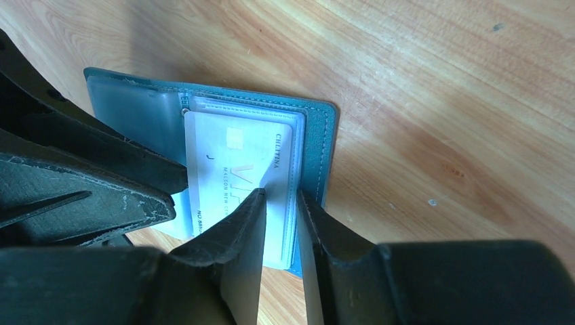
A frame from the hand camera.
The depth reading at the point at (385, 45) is 10.8 cm.
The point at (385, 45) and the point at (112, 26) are 19.7 cm apart.
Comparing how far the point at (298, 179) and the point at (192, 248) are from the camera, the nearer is the point at (192, 248).
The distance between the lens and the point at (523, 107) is 9.1 cm.
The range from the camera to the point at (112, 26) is 20.7 cm.
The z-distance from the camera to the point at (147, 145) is 17.0 cm.
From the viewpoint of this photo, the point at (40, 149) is 11.8 cm away.
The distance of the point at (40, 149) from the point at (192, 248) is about 9.2 cm.
